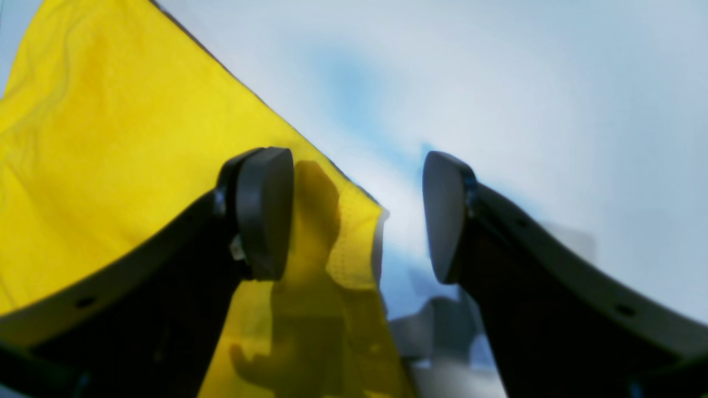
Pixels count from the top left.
Which lies at the greater depth: the spot at pixel [176, 105] or the spot at pixel [670, 73]?
1. the spot at pixel [670, 73]
2. the spot at pixel [176, 105]
2.
What's the distance to the spot at pixel [572, 143] from the camera position?
1. 5.9 inches
2. 4.0 inches
3. 12.4 inches
4. 8.5 inches
2.
How far into the scene is the spot at pixel [284, 197], counting from the camera?
1. 2.5 inches
2. 6.4 inches
3. 10.3 inches
4. 4.0 inches
4.
In this picture, how far from the camera is the spot at pixel [338, 32]?
1. 3.4 inches
2. 4.9 inches
3. 2.3 inches
2.
how far away is the spot at pixel [577, 74] from the camera in this shot
1. 6.1 inches
2. 4.1 inches
2.
Can you tell how far the spot at pixel [467, 322] is from the camera?
1. 7.5 inches
2. 4.4 inches
3. 2.6 inches
4. 1.5 inches
2.
